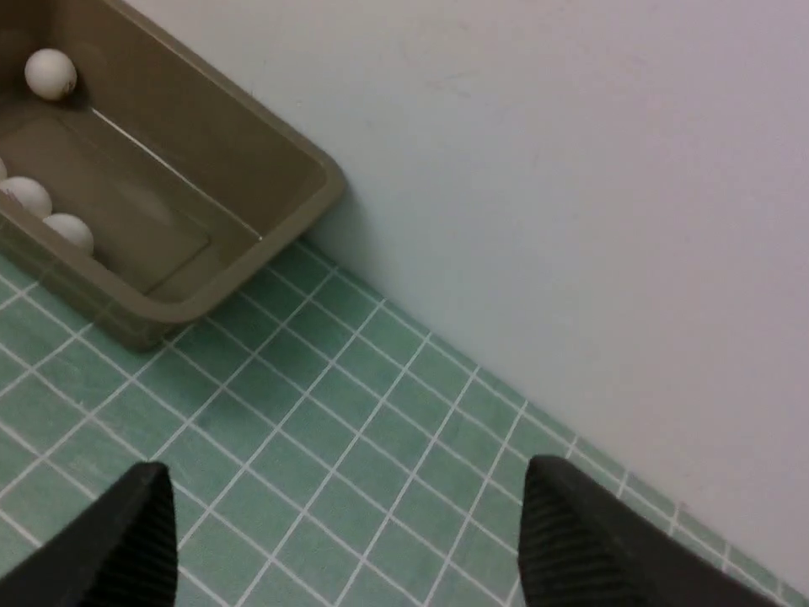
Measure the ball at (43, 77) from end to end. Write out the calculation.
Physical span ≈ 3.9 cm
Endpoints: (28, 85), (71, 63)
Apparent span = sqrt((71 - 28)^2 + (85 - 63)^2) = 48 px
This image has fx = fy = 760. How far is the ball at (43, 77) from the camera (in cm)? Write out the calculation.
Depth = focal length * physical span / apparent span = 760 * 3.9 / 48 = 61.8 cm
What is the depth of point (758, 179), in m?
0.447
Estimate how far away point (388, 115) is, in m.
0.550
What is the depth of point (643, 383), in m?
0.577
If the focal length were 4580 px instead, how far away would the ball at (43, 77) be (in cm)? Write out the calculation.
Depth = focal length * physical span / apparent span = 4580 * 3.9 / 48 = 372.1 cm
